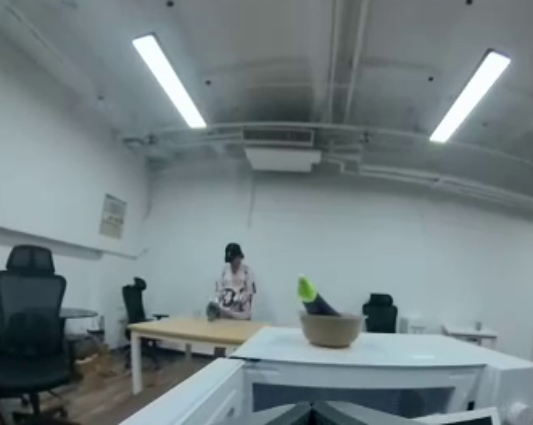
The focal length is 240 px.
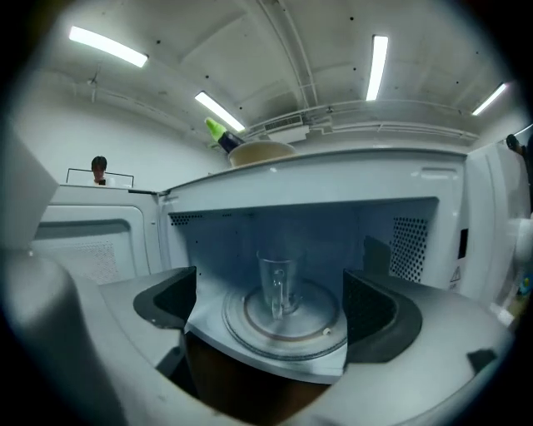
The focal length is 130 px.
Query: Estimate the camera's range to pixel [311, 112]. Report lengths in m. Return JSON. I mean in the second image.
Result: {"estimate_m": 2.57}
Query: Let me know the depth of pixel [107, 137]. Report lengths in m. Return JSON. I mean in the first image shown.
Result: {"estimate_m": 3.38}
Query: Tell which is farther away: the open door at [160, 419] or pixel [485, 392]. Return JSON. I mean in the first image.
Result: {"estimate": "pixel [485, 392]"}
